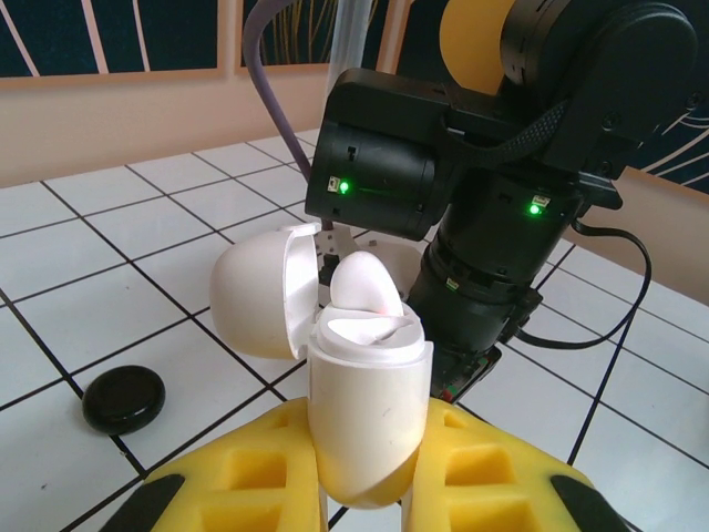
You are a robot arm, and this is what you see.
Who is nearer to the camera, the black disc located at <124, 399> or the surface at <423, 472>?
surface at <423, 472>
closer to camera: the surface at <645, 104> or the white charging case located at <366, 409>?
white charging case located at <366, 409>
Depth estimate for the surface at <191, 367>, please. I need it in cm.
33.2
